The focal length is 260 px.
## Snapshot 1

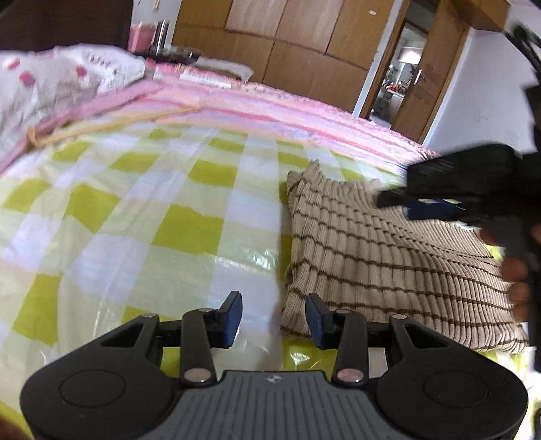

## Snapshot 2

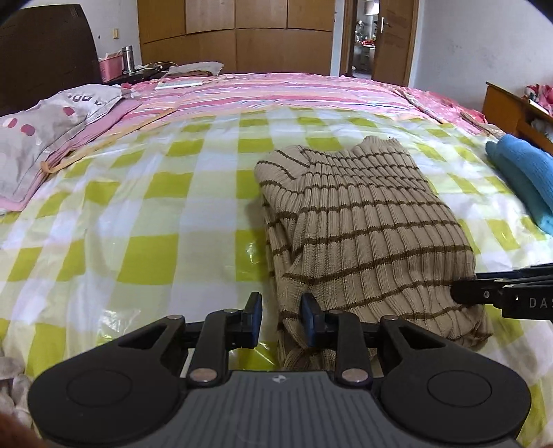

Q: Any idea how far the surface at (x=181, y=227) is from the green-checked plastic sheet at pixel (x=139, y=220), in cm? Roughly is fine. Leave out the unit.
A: 5
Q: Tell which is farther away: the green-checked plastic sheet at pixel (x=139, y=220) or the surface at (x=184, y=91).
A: surface at (x=184, y=91)
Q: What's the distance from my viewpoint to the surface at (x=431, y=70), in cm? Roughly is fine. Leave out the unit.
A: 208
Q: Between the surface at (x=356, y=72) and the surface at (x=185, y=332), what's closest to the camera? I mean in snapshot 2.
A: surface at (x=185, y=332)
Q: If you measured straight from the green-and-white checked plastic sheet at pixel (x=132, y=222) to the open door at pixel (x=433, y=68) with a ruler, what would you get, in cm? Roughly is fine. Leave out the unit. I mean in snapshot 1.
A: 299
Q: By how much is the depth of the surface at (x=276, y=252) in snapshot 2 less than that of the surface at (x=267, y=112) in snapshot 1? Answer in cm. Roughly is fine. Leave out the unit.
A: 50
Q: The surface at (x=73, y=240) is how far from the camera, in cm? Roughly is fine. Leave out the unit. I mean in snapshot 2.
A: 24
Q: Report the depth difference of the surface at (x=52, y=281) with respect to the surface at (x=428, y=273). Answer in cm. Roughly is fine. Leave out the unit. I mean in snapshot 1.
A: -9
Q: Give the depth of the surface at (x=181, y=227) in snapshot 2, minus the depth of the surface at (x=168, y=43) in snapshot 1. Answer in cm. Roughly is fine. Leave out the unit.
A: -146
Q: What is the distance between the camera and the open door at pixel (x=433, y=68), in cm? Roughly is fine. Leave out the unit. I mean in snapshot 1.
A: 197
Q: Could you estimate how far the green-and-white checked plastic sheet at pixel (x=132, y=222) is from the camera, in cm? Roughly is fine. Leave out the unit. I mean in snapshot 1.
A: 21
